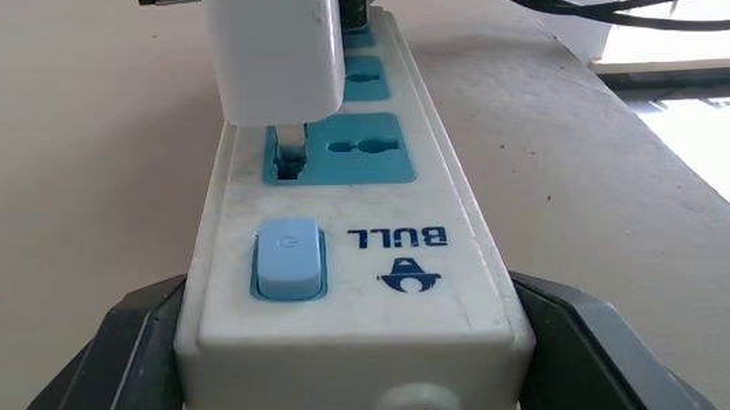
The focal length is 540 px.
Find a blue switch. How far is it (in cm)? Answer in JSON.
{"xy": [289, 262], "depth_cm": 9.1}
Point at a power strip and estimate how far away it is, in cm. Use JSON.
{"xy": [354, 292], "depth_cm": 9.0}
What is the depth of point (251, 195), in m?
0.11
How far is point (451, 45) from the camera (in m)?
0.26
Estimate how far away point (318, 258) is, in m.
0.09
